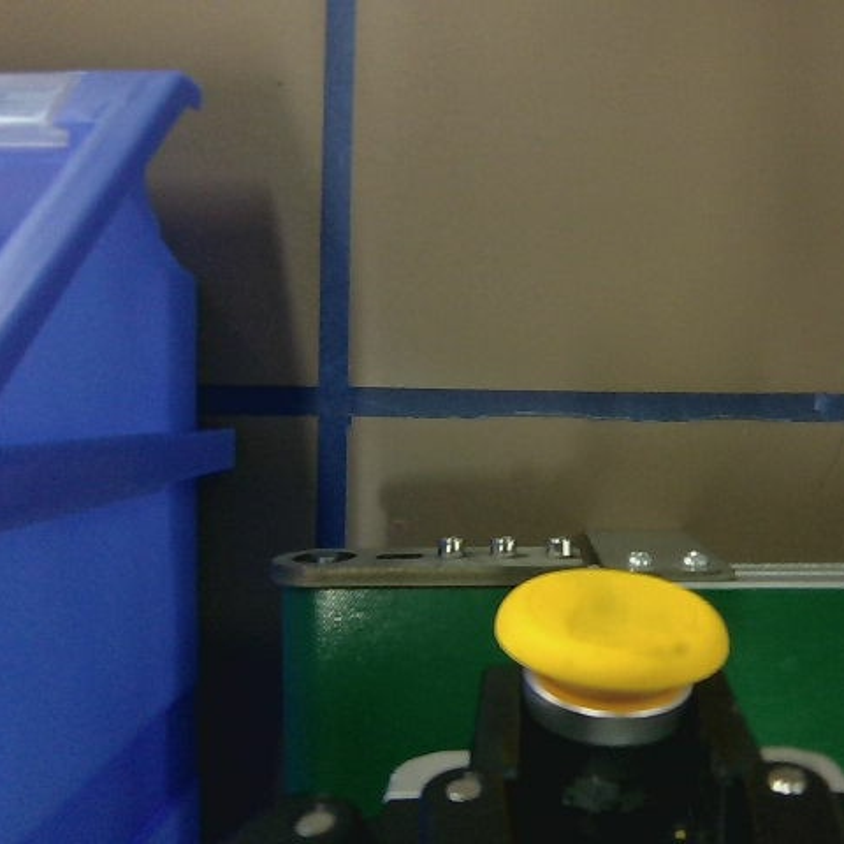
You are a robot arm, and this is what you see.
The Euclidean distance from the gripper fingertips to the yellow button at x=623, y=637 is 26 millimetres.
